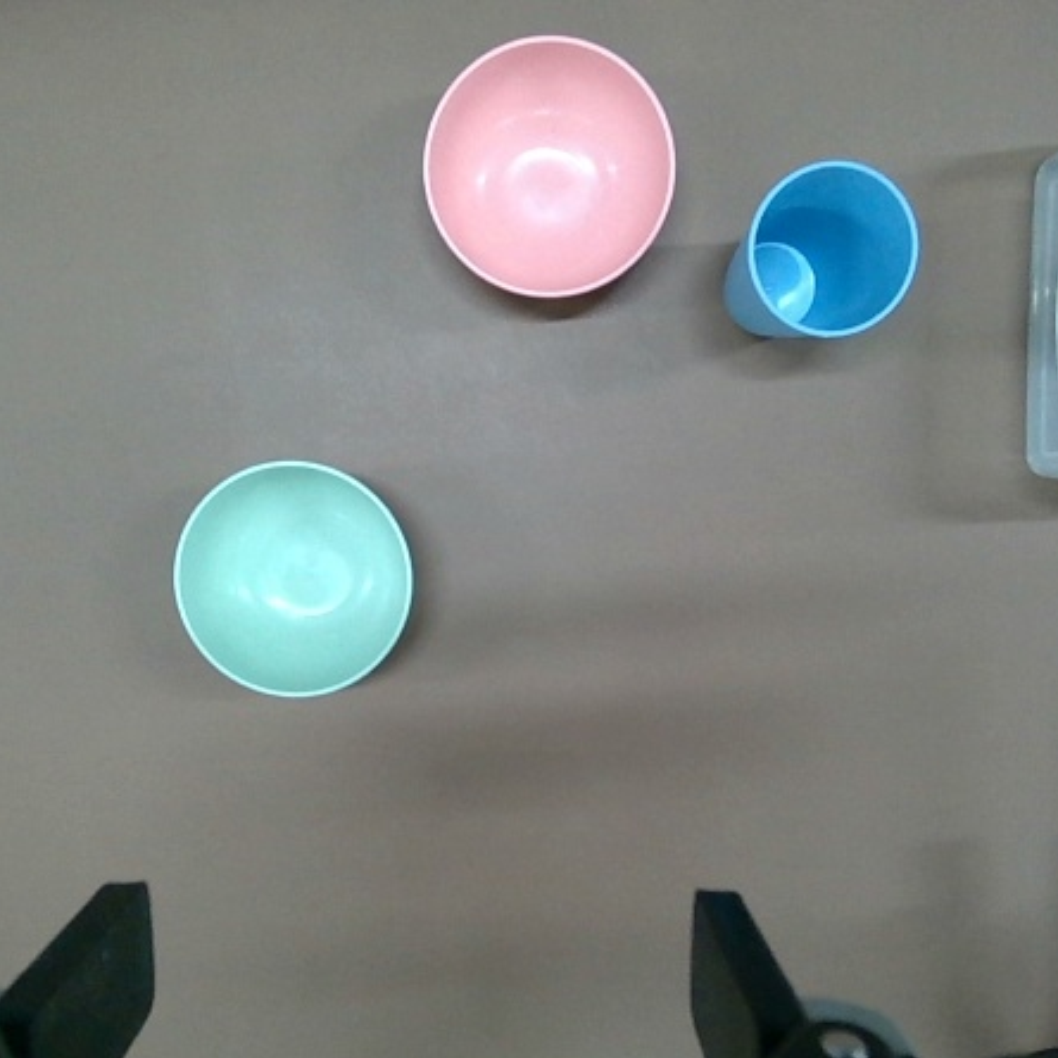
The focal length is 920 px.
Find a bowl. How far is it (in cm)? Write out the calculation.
Pixel: (550, 143)
Endpoints: (424, 166), (674, 166)
Size in pixels = 674 - 424 = 250 px
Physical size ≈ 13.6 cm
Distance from the camera = focal length × physical size / size in pixels = 920 × 13.6 / 250 = 50.0 cm
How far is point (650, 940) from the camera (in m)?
0.602
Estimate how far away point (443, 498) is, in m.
0.569
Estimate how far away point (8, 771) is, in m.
0.589
